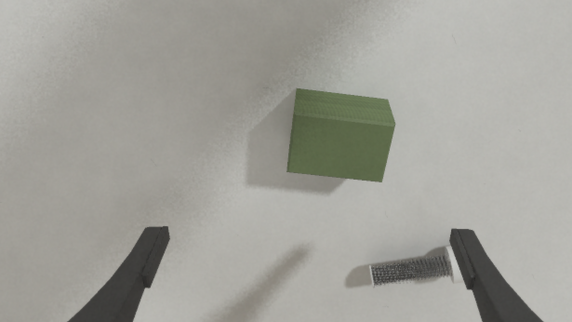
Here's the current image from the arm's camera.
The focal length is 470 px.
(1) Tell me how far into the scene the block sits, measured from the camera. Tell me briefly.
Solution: 0.193m or so.
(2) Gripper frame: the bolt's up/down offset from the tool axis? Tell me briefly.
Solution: A correction of 0.070m down.
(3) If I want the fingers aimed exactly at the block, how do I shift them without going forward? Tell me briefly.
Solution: The move is 0.012m right and 0.017m up.
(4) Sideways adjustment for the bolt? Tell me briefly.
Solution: It comes to 0.054m right.
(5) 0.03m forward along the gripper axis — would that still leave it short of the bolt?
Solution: Yep
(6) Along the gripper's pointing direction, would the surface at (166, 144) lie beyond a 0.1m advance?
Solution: Nope
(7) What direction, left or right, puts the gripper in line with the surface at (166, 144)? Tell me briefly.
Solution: Left, judging by the image.
